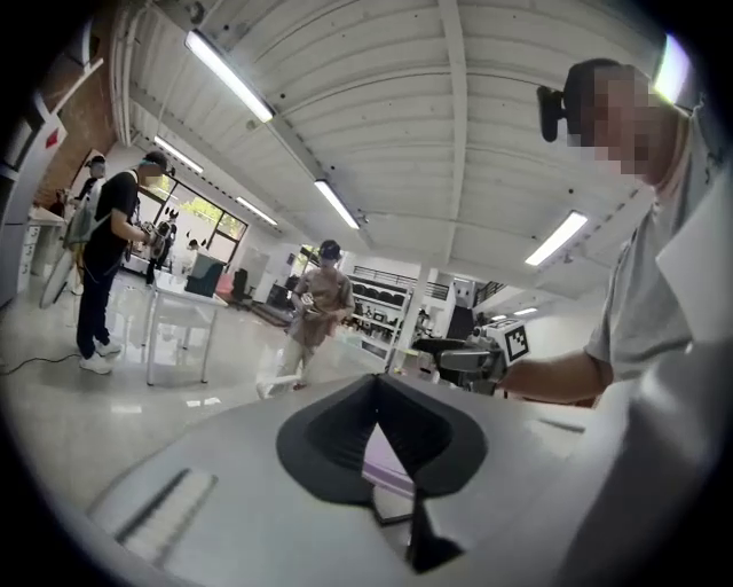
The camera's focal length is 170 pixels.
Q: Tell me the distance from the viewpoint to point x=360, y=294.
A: 384.0 centimeters
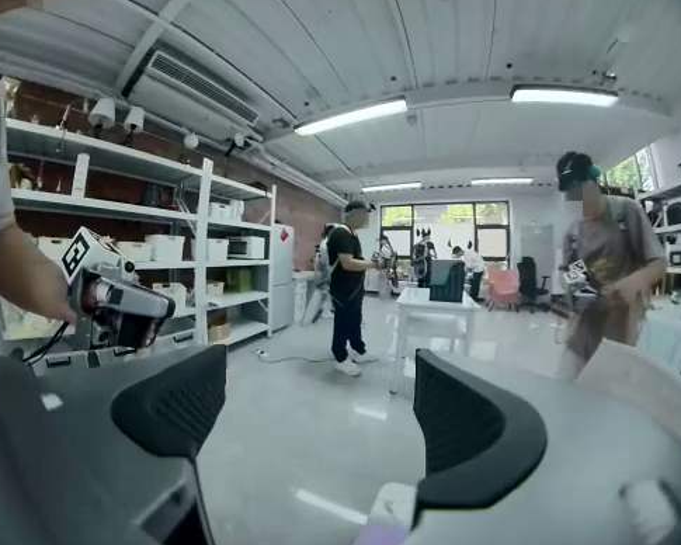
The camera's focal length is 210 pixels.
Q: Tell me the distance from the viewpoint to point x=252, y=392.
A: 157.3 centimeters
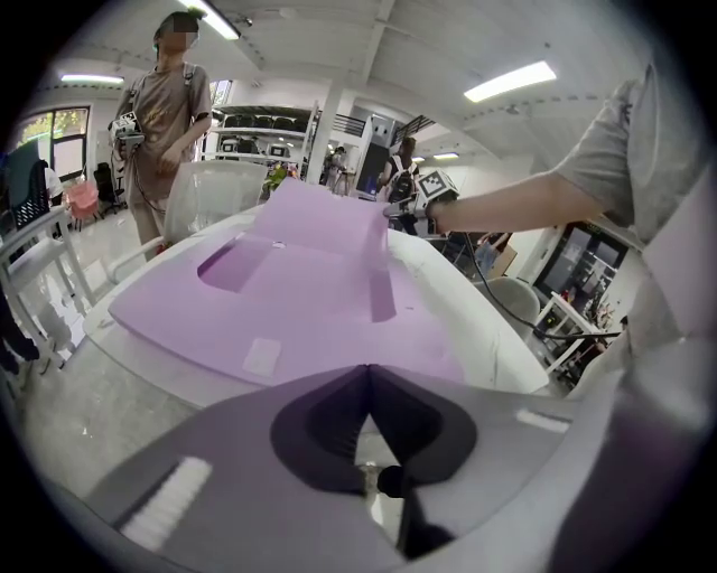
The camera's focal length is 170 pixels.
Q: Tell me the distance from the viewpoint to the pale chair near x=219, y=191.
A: 50.4 centimeters
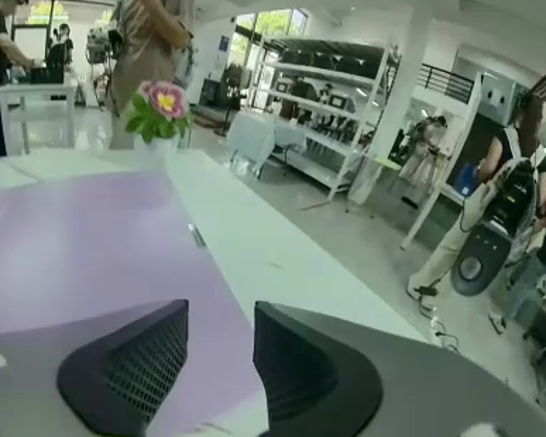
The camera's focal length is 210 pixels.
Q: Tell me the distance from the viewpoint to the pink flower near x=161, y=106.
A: 27.6 centimeters
